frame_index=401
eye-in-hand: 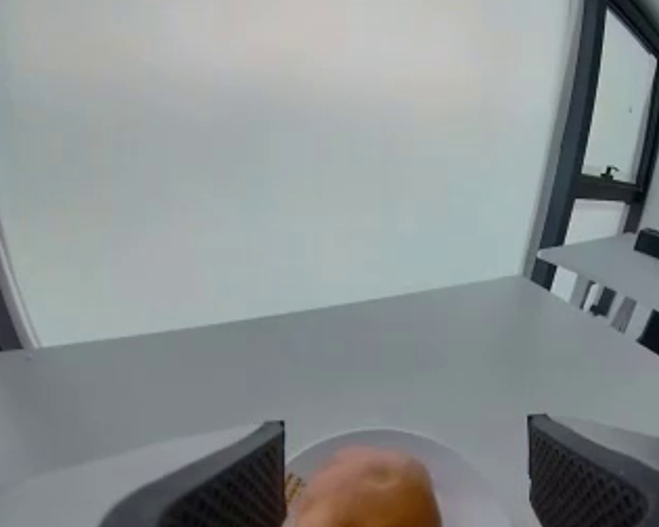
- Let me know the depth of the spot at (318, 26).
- I'd estimate 0.579 m.
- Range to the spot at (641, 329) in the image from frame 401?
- Its depth is about 1.392 m.
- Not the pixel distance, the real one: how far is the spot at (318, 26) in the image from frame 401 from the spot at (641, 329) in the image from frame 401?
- Around 2.387 m, point to point.
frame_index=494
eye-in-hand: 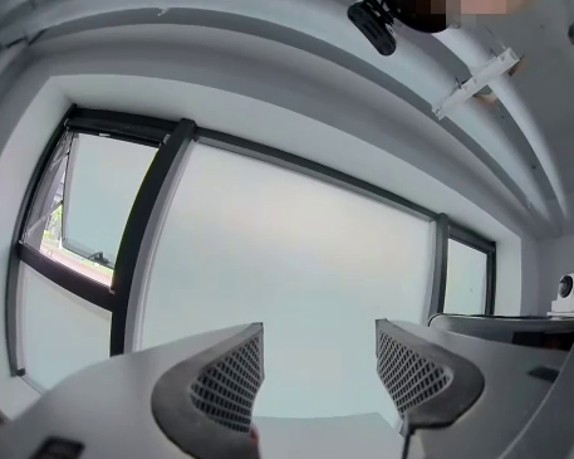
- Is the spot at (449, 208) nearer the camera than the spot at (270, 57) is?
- No
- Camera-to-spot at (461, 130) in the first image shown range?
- 0.788 m.
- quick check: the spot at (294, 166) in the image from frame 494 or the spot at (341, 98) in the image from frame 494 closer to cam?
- The spot at (341, 98) in the image from frame 494 is closest.
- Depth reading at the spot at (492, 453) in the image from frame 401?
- The camera is 0.216 m from the spot at (492, 453) in the image from frame 401.
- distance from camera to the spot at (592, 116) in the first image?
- About 0.883 m.
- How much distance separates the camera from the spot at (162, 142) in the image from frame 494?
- The camera is 0.799 m from the spot at (162, 142) in the image from frame 494.
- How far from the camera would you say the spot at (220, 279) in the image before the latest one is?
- The camera is 0.734 m from the spot at (220, 279) in the image before the latest one.
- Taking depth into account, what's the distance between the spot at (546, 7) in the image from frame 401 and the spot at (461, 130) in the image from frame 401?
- Estimated: 0.570 m.
